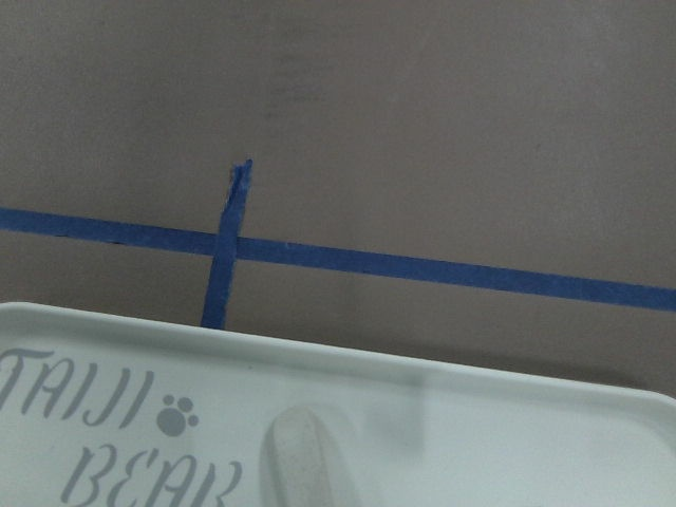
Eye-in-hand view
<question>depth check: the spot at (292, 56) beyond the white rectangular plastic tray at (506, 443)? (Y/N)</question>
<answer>Y.</answer>
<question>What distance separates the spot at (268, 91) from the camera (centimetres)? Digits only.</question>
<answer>23.2</answer>
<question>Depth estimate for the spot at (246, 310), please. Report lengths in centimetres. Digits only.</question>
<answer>20.7</answer>
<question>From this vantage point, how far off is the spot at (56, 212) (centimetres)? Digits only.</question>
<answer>21.7</answer>
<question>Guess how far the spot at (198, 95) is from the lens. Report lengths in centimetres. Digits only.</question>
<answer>23.1</answer>
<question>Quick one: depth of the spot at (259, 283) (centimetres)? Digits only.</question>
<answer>21.0</answer>
